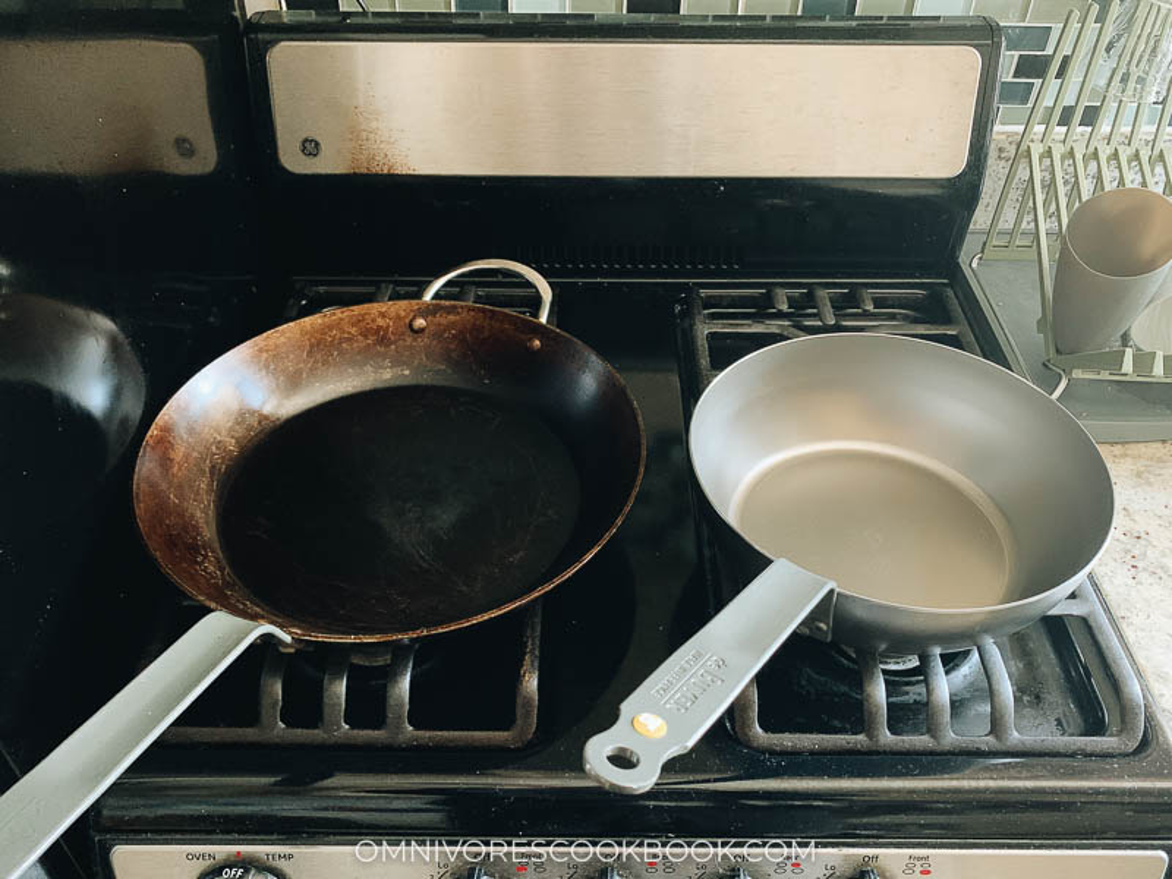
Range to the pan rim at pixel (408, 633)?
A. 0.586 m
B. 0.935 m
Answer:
B
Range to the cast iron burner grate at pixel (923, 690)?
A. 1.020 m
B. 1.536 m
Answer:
A
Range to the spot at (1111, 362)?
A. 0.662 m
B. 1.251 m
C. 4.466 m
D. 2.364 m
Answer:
B
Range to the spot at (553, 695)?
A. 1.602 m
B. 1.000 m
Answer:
B
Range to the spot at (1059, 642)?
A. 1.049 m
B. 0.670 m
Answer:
A
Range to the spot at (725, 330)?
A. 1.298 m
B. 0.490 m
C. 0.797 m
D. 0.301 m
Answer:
A
